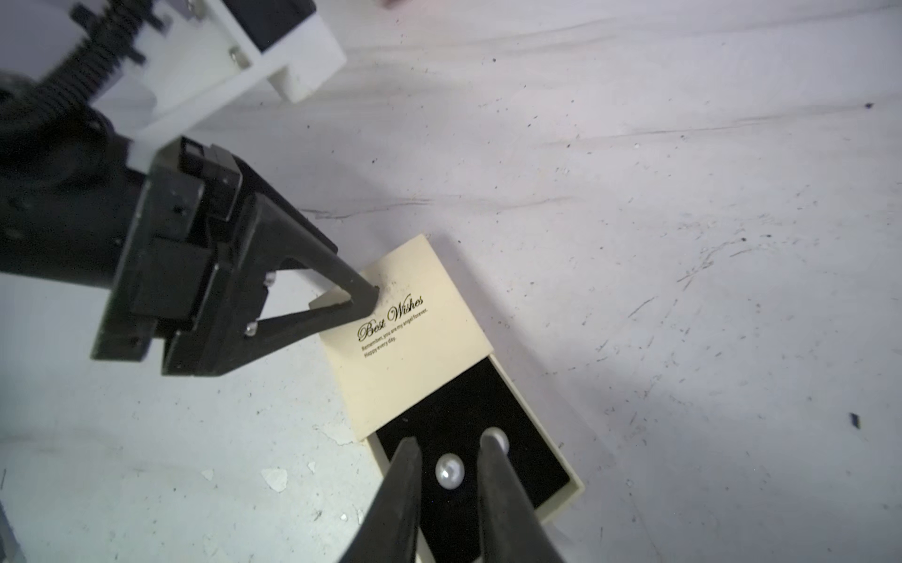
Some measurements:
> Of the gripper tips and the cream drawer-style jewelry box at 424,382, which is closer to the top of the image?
The cream drawer-style jewelry box at 424,382
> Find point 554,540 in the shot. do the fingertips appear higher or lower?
Higher
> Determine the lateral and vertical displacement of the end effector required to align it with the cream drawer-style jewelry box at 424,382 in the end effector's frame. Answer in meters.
Left 0.012 m; down 0.030 m
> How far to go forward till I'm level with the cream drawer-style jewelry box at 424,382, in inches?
2.3 in
